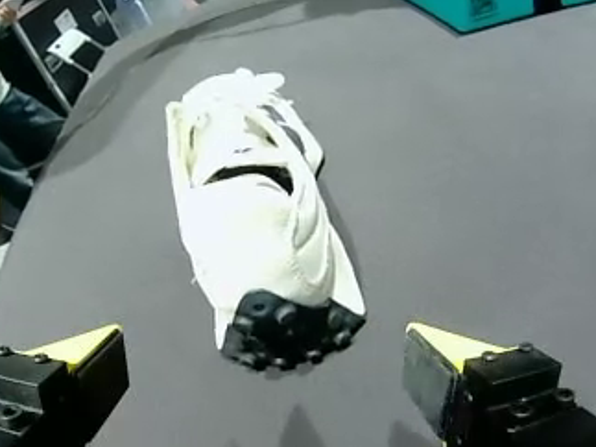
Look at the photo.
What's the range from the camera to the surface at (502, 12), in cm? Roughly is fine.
39 cm
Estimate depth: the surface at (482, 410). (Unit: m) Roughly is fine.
0.07 m
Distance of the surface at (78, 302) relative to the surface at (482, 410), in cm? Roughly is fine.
33 cm
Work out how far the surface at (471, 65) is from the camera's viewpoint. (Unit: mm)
367 mm
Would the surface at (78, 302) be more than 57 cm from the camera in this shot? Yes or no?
no
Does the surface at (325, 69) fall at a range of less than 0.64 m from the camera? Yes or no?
yes
